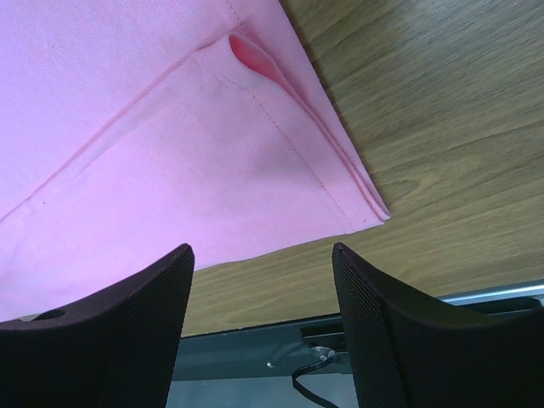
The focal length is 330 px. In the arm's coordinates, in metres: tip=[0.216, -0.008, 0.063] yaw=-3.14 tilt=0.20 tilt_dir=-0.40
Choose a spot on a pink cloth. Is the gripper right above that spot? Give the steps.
Pink cloth: pixel (167, 123)
Spot straight below the gripper: (279, 176)
Gap right in the picture ≈ -0.059 m
Gap up in the picture ≈ 0.028 m
Picture right, in the arm's axes = (cos(yaw), sin(yaw)) = (cos(-3.14), sin(-3.14)) = (-1.000, -0.002)
Picture up, in the arm's axes = (-sin(yaw), cos(yaw)) = (0.002, -1.000)
Move = gap right · picture right + gap up · picture up = -0.059 · (-1.000, -0.002) + 0.028 · (0.002, -1.000) = (0.059, -0.028) m
Goal = tip + move = (0.216, -0.008) + (0.059, -0.028) = (0.275, -0.036) m
Length of the move = √(0.059² + (-0.028)²) = 0.065 m
Lined up (within 0.02 m)? 0.065 ≥ 0.02, so no
